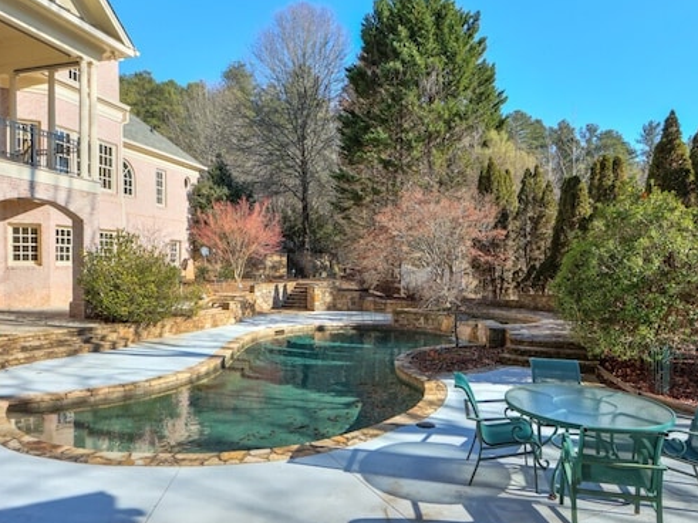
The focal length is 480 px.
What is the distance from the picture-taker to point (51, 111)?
12.8m

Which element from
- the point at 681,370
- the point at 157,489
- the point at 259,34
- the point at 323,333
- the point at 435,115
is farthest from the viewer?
the point at 259,34

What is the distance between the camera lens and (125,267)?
1187cm

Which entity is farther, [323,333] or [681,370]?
[323,333]

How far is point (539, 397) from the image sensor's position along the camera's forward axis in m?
4.37

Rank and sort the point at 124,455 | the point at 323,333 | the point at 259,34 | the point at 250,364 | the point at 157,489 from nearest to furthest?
1. the point at 157,489
2. the point at 124,455
3. the point at 250,364
4. the point at 323,333
5. the point at 259,34

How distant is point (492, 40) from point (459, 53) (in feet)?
13.1

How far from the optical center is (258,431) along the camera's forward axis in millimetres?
6607

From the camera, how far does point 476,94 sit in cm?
2415

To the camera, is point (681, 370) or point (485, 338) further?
point (485, 338)

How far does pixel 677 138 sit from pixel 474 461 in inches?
507

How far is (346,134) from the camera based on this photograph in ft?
77.4

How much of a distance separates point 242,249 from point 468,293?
34.3ft

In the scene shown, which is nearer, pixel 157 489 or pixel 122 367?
pixel 157 489

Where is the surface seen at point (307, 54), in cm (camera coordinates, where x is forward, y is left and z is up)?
(2812, 241, 1207)

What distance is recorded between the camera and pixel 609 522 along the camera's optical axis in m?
3.49

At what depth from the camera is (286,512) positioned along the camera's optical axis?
3.60 meters

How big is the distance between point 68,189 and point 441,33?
18.3 metres

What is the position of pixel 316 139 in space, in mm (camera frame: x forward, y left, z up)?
(28621, 1954, 7237)

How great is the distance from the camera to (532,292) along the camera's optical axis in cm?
1920

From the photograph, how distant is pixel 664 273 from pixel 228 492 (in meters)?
6.87

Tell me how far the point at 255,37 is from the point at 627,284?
89.3 ft

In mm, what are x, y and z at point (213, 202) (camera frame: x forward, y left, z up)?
(24859, 6997, 3056)
